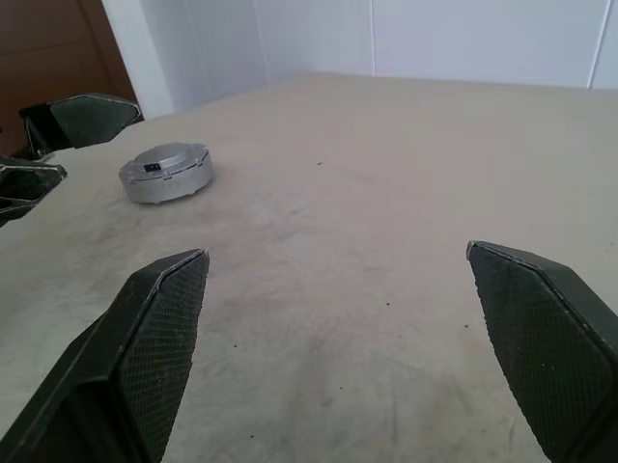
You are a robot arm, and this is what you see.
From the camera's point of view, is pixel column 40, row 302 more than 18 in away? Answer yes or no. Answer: No.
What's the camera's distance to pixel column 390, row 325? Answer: 7.9 in.
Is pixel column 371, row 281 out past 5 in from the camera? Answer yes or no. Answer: Yes.
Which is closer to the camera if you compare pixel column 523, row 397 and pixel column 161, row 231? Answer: Pixel column 523, row 397.
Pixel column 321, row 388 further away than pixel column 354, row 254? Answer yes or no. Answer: No.
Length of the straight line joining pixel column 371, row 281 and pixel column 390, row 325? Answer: 1.5 in.
